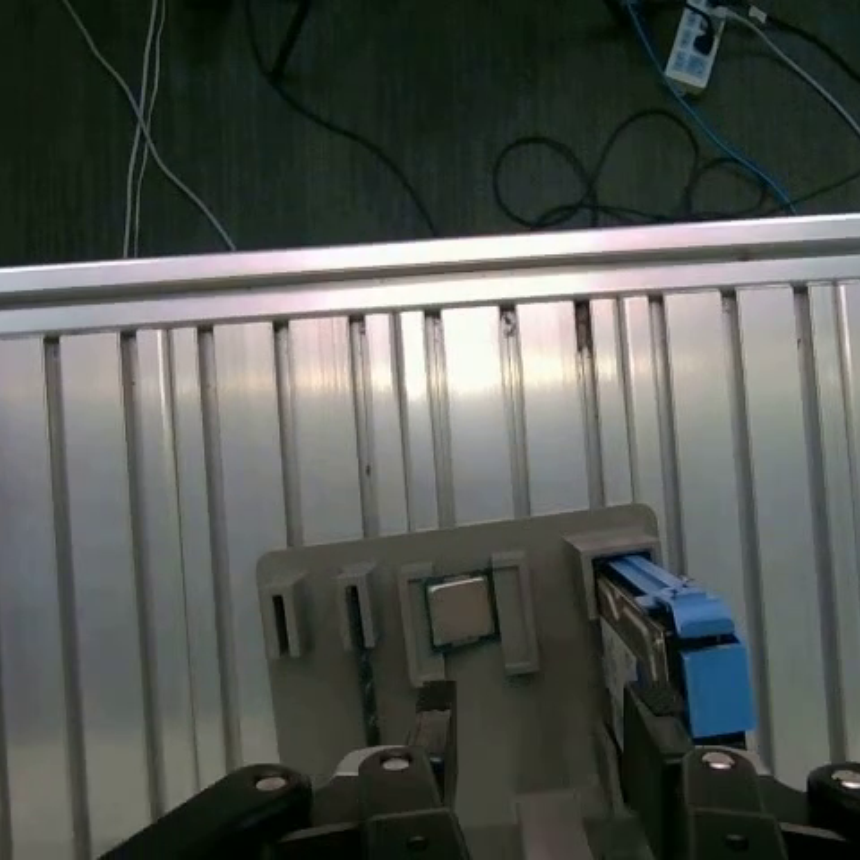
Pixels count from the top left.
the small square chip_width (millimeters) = 32
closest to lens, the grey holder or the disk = disk
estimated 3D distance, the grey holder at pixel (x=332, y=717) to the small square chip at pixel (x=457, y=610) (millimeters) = 85
